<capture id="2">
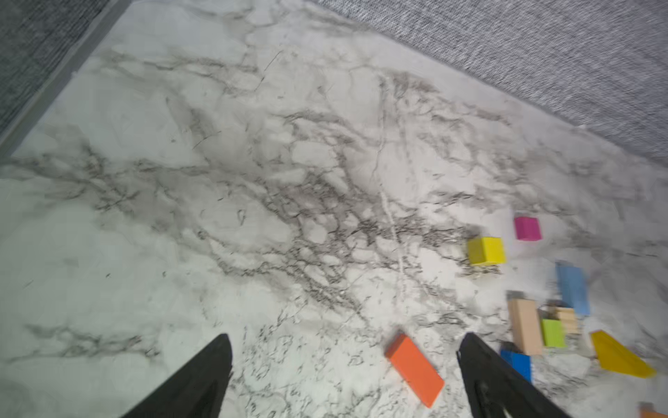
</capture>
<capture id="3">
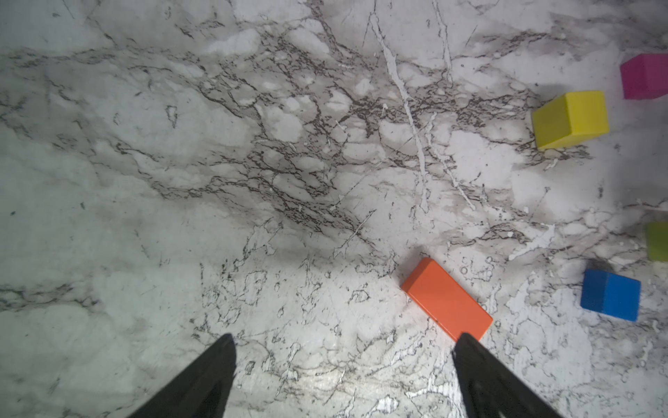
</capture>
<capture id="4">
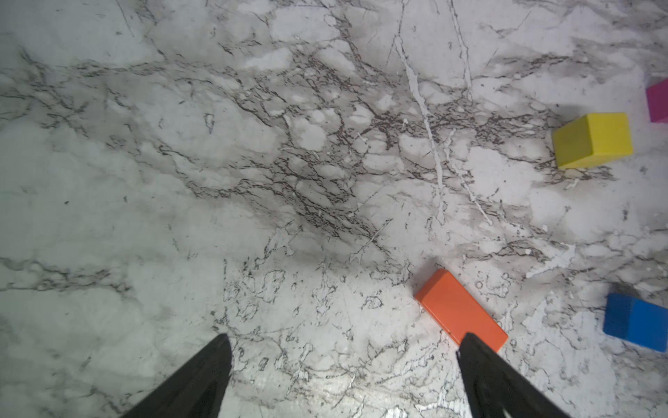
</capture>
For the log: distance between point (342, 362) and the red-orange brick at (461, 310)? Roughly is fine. 4 inches.
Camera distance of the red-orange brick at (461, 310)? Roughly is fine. 7 inches.
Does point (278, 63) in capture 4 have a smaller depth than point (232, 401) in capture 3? No.
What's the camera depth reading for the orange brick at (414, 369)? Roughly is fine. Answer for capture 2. 10 inches.
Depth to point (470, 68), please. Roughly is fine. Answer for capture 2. 17 inches.
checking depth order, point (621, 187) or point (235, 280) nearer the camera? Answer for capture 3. Point (235, 280).
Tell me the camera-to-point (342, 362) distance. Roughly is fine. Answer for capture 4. 7 inches.
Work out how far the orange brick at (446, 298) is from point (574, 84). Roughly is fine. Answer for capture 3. 8 inches.
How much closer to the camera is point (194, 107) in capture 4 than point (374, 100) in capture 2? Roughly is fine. 6 inches.
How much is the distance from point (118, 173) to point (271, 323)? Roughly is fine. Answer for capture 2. 8 inches.
